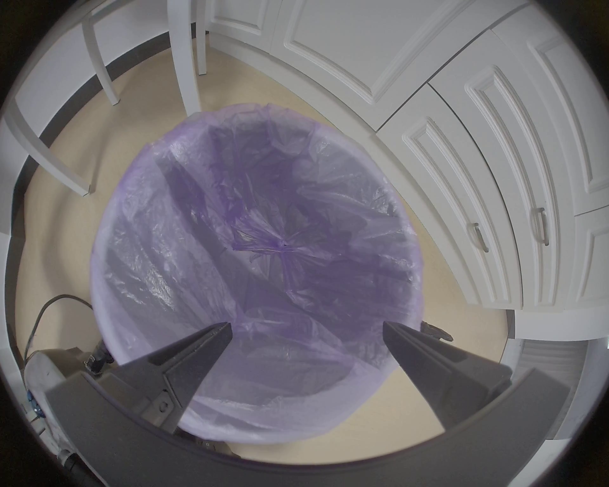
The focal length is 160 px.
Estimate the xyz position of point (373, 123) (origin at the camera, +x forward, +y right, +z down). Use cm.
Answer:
(33.5, 17.3, -30.0)

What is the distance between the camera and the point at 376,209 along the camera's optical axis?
0.423 feet

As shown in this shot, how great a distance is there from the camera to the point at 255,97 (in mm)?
369

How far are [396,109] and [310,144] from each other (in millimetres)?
340

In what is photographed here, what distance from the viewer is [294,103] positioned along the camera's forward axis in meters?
0.402

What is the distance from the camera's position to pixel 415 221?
1.519ft

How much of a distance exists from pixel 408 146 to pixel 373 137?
0.100 meters

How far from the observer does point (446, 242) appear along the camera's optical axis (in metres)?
0.435

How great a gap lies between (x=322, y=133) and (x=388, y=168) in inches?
16.19

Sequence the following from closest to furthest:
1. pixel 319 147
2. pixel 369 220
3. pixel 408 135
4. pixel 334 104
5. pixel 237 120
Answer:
pixel 237 120, pixel 319 147, pixel 369 220, pixel 408 135, pixel 334 104

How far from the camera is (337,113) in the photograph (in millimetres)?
384

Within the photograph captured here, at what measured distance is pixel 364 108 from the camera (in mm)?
318

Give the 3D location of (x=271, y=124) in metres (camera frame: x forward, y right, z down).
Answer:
(0.099, -0.023, -0.084)

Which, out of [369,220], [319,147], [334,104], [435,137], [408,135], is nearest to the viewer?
[319,147]

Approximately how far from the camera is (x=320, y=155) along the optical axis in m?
0.117

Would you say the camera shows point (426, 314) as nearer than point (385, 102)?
No

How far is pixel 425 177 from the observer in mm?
344

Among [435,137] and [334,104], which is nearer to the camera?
[435,137]

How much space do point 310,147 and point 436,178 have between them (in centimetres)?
39.8

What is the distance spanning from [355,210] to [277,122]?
0.306 feet

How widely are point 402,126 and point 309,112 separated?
0.887 ft

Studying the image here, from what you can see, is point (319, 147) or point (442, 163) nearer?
point (319, 147)

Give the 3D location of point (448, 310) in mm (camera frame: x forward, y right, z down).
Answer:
(469, 543, 254)
